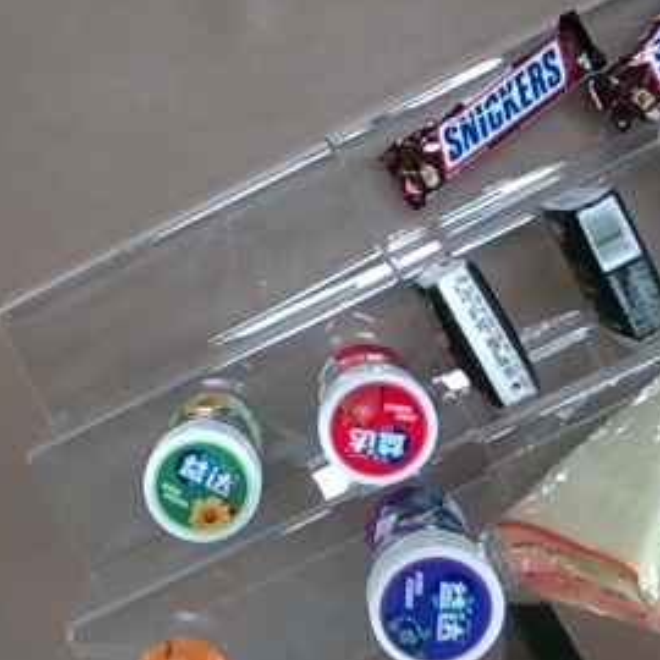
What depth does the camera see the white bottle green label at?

roughly 43.6 centimetres

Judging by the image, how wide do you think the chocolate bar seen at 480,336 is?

roughly 2.9 centimetres

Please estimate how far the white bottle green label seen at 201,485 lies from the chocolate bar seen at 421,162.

roughly 22.7 centimetres

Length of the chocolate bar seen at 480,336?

roughly 7.8 centimetres

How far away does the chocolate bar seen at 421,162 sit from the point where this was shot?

roughly 54.2 centimetres

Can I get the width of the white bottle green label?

roughly 4.3 centimetres

